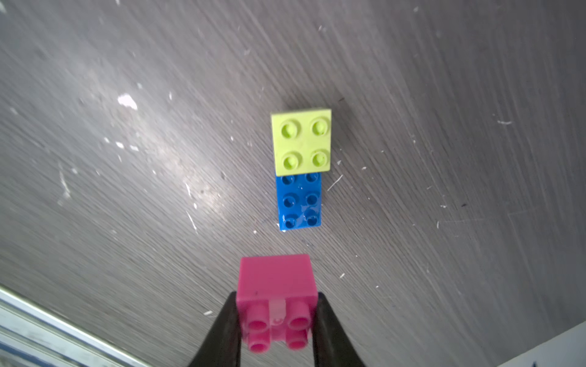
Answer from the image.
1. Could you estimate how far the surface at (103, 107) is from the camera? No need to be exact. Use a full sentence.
The camera is separated from the surface at (103, 107) by 5 inches.
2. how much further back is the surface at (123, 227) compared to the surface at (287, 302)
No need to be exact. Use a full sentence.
In this image, the surface at (123, 227) is behind the surface at (287, 302) by roughly 3 inches.
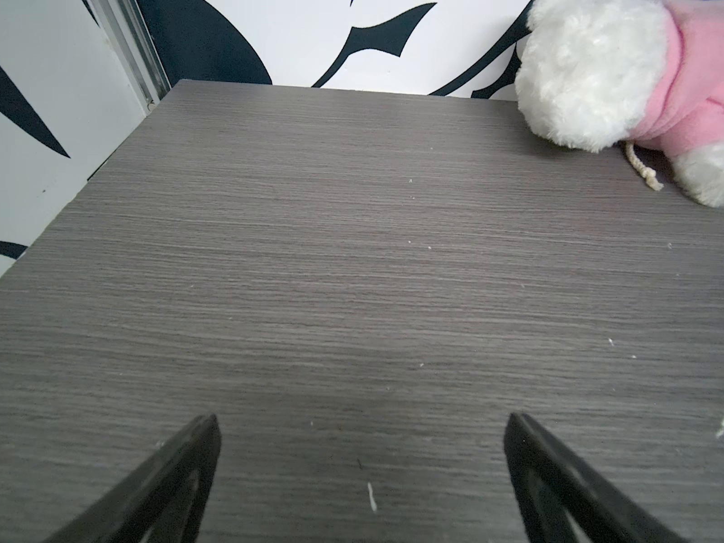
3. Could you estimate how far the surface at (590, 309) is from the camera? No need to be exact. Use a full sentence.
The camera is separated from the surface at (590, 309) by 8 inches.
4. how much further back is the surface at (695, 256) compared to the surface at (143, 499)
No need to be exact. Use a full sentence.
In this image, the surface at (695, 256) is behind the surface at (143, 499) by roughly 6 inches.
